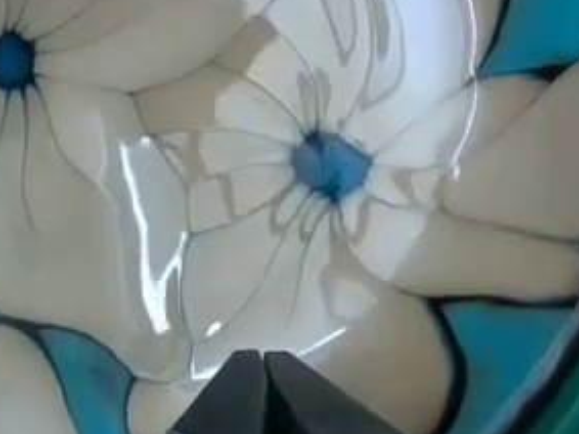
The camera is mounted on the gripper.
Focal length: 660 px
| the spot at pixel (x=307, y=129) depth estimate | 13.9 cm |
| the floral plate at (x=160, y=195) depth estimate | 13.8 cm |
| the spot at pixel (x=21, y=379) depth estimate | 12.6 cm |
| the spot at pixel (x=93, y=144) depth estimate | 14.5 cm |
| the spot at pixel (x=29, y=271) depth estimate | 13.6 cm |
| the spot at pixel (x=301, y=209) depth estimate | 13.3 cm |
